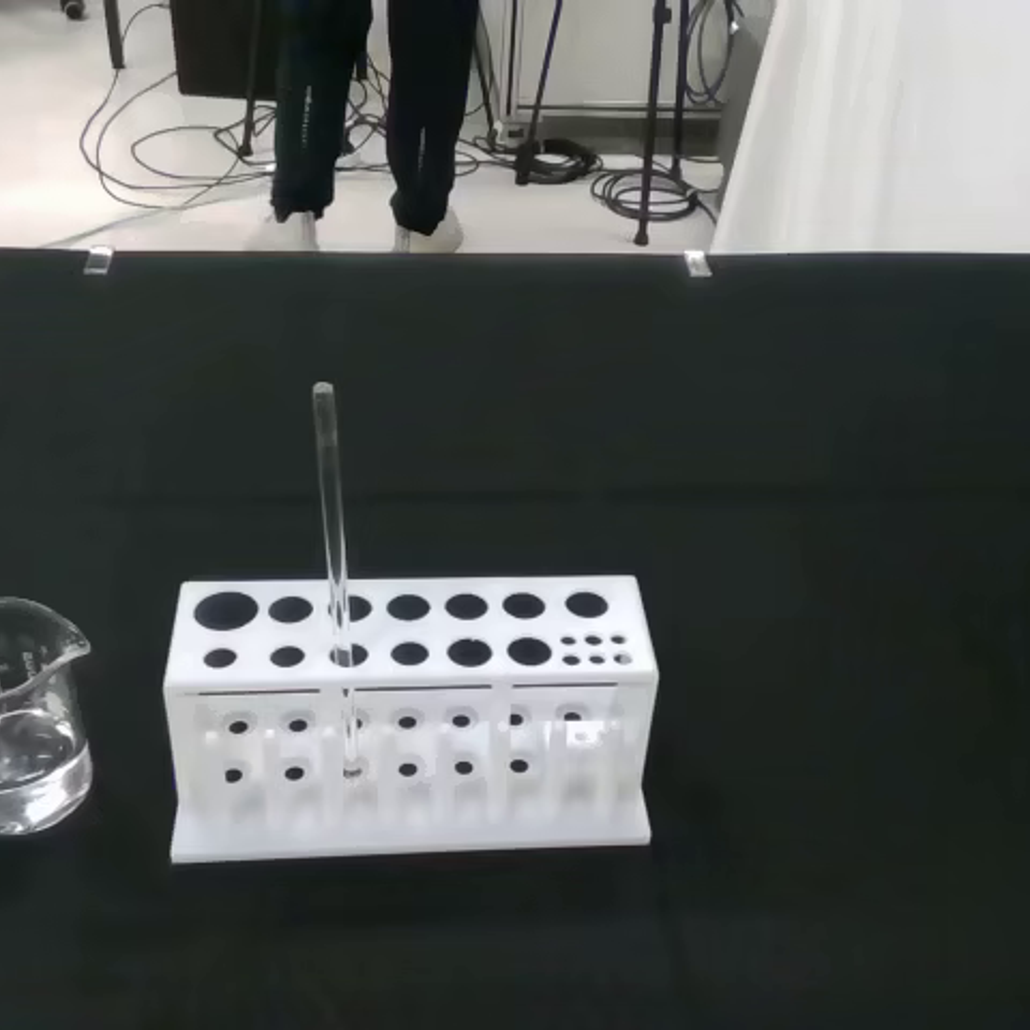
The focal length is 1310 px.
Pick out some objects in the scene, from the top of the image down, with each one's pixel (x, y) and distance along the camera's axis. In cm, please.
- black cable: [707, 93], 298.4 cm
- black cable: [368, 114], 295.9 cm
- black cable: [672, 198], 289.4 cm
- white test tube rack: [507, 713], 61.7 cm

